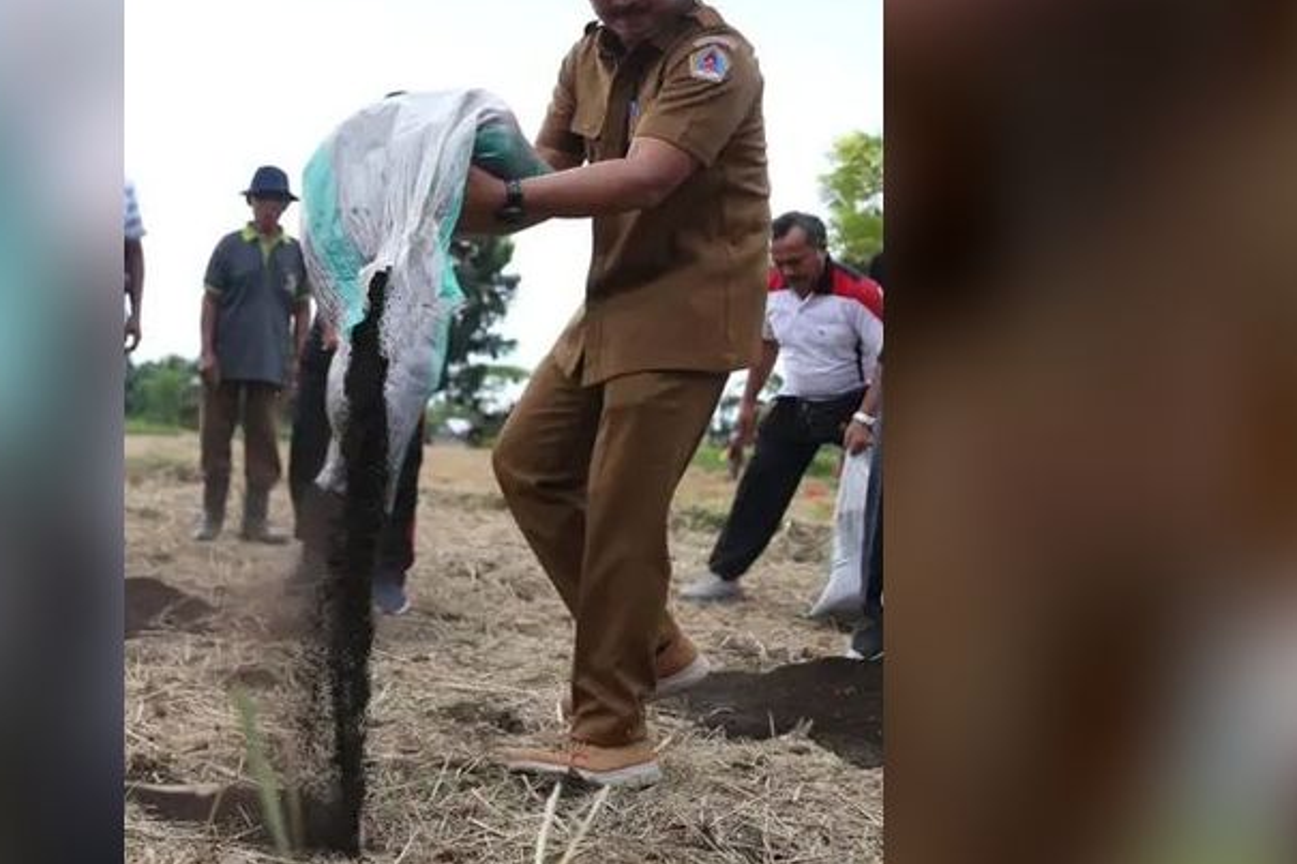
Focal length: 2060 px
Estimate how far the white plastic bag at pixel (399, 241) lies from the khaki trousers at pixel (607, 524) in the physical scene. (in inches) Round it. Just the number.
32
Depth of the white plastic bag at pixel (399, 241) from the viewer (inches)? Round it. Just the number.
143
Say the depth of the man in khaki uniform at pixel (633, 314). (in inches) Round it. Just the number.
161
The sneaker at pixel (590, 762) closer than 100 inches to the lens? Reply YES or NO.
NO.
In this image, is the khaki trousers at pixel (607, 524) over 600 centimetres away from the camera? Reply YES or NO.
NO.
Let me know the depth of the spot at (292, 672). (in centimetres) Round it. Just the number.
386
